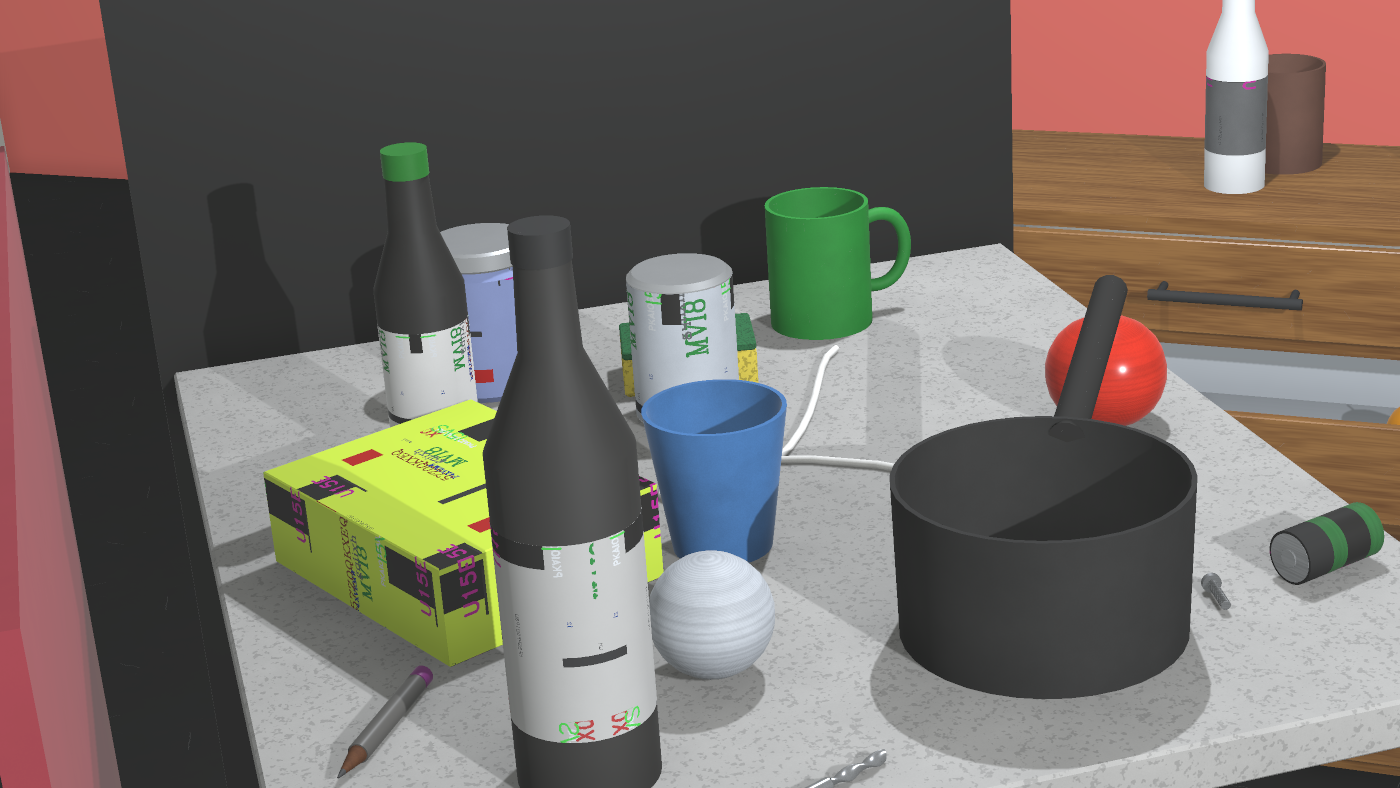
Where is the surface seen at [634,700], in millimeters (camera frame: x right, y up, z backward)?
(-33, -155, -1179)

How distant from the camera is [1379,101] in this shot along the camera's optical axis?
12.427 feet

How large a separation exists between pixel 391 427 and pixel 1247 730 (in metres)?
0.58

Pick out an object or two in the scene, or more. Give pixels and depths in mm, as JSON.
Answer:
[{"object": "can", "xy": [680, 323], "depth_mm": 1594}, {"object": "ball", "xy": [711, 615], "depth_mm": 1266}]

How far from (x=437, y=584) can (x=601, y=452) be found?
0.23 m

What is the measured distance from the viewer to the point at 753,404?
4.793 feet

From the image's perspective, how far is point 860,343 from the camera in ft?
5.80

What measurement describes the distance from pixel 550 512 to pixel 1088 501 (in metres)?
0.40

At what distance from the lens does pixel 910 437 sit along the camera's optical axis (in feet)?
5.25

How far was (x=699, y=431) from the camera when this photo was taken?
4.830ft

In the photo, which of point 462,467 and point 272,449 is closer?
point 462,467

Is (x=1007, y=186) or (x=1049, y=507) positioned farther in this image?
(x=1007, y=186)

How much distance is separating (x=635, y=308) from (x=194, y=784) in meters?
1.18

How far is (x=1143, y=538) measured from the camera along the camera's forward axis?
123.7 cm

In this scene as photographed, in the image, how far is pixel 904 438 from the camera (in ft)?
5.24

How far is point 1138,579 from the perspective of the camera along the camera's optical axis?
1245mm

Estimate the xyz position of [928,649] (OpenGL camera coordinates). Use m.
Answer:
(0.126, -0.141, -1.293)

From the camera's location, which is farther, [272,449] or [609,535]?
[272,449]
